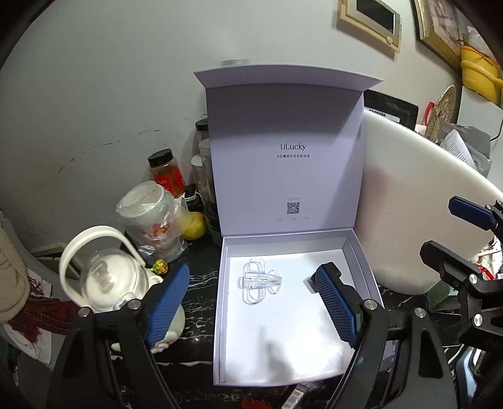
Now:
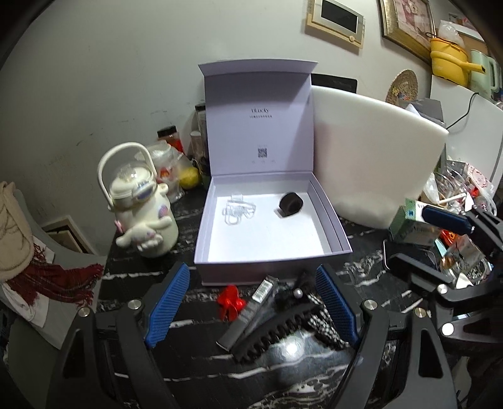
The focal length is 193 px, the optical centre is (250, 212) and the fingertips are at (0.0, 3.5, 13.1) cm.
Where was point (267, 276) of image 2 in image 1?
[297, 384]
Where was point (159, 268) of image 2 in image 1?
[167, 357]
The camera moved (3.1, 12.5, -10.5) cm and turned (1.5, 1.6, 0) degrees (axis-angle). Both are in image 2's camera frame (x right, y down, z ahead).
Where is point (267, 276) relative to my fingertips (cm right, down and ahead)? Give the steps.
Same point in image 1: (297, 384)
Lens distortion: too large to triangulate
Depth by eye ≈ 26.9 cm
Right of the camera ≈ 2.4 cm
Down from the camera ≈ 9.1 cm
Offset = (right, down, depth) − fingertips = (2.4, 9.1, 26.9) − (0.0, 3.5, 13.1) = (2.4, 5.6, 13.8) cm
Would closing now pinch that exact spot? no
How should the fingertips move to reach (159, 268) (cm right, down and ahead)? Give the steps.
Same point in image 1: (167, 357)
Lens distortion: too large to triangulate
Depth by eye ≈ 30.4 cm
Right of the camera ≈ -16.1 cm
Down from the camera ≈ 9.7 cm
Offset = (right, down, depth) − fingertips = (-16.1, 9.7, 30.4) − (0.0, 3.5, 13.1) = (-16.1, 6.2, 17.3) cm
Would closing now pinch that exact spot? no
